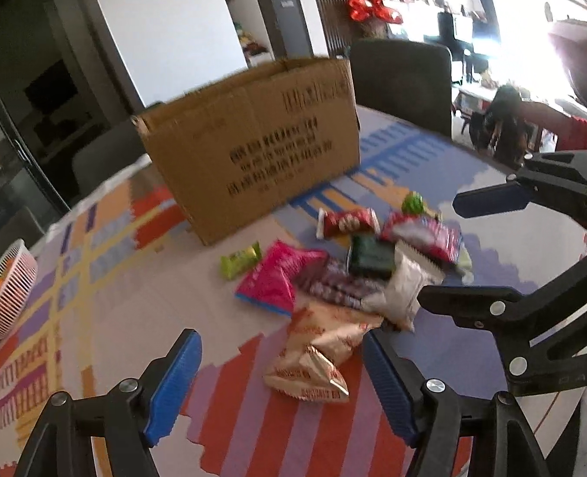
From the viewpoint of this photo, the surface at (75, 342) is 24 centimeters away.
A straight line from the surface at (145, 276) to the surface at (401, 111) would be 79 centimeters long.
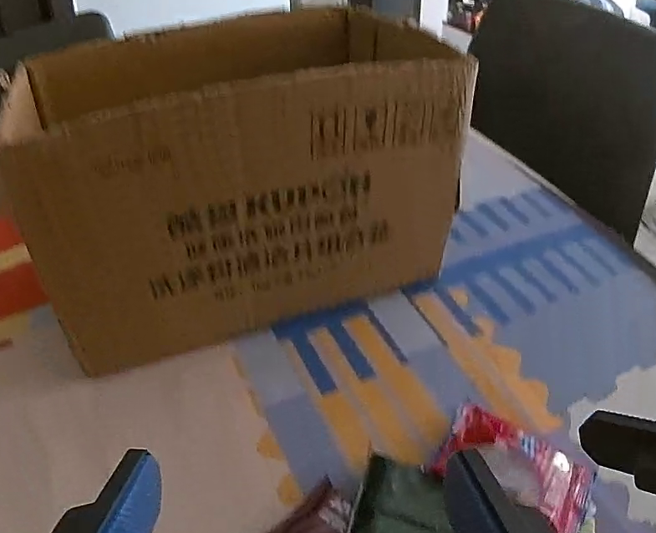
From the viewpoint of this photo, the surface at (545, 98) is 73 centimeters away.
A straight line from the surface at (131, 481) to the surface at (267, 524) would be 13 centimeters long.
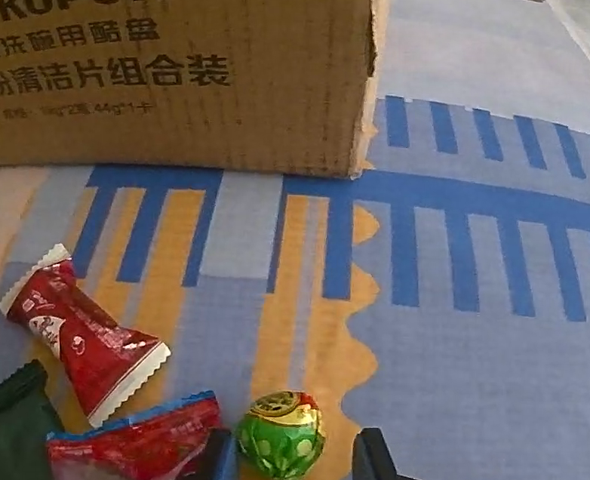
From the viewpoint of this photo, the surface at (112, 322) is 13 centimeters away.
A straight line from the surface at (146, 125) to the surface at (207, 91) would be 3 centimeters long.
